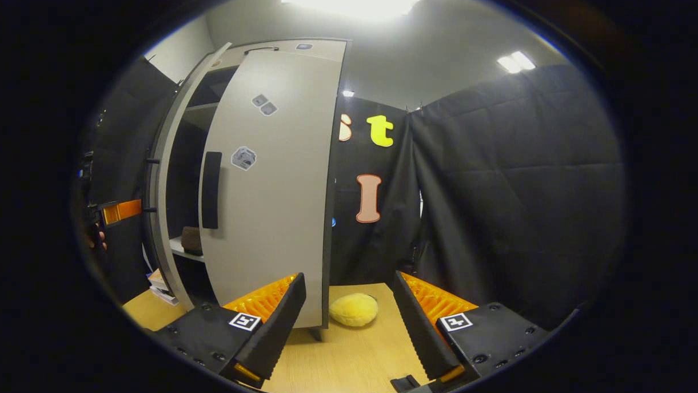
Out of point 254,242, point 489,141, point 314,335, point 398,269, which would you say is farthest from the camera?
point 398,269

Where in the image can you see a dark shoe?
[192, 239]

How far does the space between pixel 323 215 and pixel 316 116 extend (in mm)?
234

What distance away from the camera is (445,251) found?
32.27 inches

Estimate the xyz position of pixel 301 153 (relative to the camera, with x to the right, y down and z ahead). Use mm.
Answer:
(-93, -96, 339)

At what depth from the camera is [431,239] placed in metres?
0.950

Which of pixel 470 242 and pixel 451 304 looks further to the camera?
pixel 470 242

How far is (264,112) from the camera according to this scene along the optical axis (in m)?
0.292

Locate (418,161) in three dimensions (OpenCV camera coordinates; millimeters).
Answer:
(449, -258, 1109)

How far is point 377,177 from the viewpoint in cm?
112.1

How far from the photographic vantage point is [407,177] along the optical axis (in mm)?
1128

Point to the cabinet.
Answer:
(168, 160)

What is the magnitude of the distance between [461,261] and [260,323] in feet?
3.048

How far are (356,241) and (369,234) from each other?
0.312 feet

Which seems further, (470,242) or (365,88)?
(365,88)

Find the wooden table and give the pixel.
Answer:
(338,360)

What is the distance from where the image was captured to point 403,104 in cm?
125.6

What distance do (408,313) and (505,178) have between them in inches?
30.44

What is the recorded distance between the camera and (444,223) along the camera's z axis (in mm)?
866

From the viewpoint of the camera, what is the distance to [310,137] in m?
0.345
